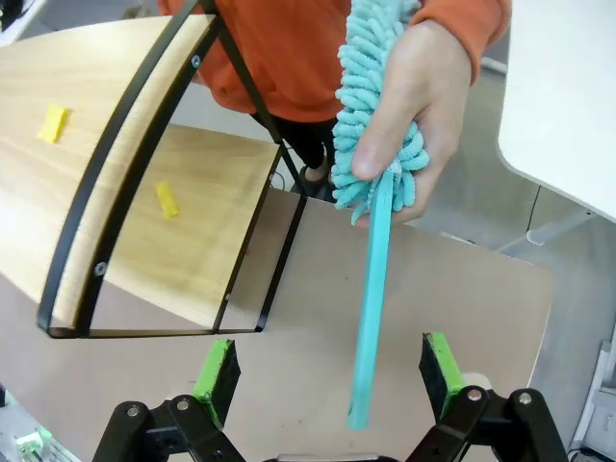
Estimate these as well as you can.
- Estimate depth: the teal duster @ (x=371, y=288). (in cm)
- 18.9 centimetres, roughly.
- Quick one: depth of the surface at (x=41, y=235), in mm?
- It's roughly 161 millimetres from the lens.
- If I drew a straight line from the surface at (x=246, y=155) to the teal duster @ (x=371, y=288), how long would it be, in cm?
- roughly 22.2 centimetres
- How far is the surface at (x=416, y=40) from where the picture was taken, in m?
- About 0.171 metres from the camera.
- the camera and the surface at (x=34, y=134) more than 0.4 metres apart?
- No
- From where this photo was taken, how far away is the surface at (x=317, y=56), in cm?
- Roughly 51.4 centimetres from the viewpoint.
